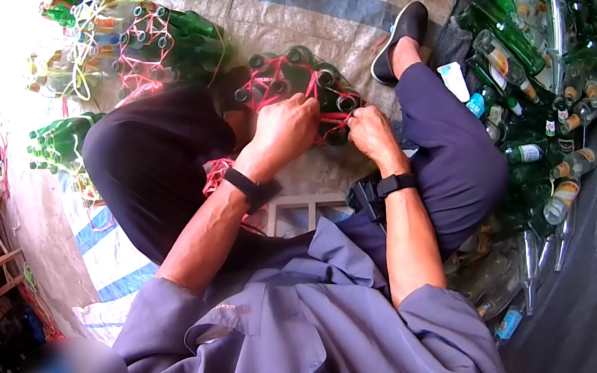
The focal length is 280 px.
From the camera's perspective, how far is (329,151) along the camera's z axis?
29.12 inches

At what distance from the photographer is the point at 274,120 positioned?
408 millimetres

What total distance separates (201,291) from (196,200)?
0.144 m

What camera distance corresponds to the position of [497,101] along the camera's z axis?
61.5 centimetres

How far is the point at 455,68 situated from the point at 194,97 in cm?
68.3

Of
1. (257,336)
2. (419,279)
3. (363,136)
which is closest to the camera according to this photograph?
(257,336)

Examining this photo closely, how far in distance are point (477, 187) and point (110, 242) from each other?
1.223 m

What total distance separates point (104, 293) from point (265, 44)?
1315mm

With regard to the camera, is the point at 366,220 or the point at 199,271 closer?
the point at 199,271

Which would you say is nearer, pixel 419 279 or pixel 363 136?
pixel 419 279

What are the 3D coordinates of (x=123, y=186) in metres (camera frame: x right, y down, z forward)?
(-0.227, 0.004, 0.311)

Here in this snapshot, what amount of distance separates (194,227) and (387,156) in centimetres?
28.8

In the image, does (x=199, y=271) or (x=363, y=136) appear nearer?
(x=199, y=271)

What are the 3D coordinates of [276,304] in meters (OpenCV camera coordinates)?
(-0.026, 0.148, 0.326)

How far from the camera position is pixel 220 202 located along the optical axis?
368 mm

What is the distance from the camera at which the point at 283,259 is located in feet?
1.367

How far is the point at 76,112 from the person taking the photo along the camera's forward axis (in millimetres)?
793

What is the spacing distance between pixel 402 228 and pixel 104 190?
0.413 m

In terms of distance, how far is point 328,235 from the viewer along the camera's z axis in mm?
404

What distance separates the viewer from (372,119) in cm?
41.9

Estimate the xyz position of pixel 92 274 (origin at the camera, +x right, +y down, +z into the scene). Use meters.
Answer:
(-0.986, 0.451, 1.026)

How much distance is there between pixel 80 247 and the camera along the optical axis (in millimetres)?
989

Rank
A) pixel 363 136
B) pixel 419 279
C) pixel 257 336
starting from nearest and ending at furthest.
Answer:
pixel 257 336, pixel 419 279, pixel 363 136
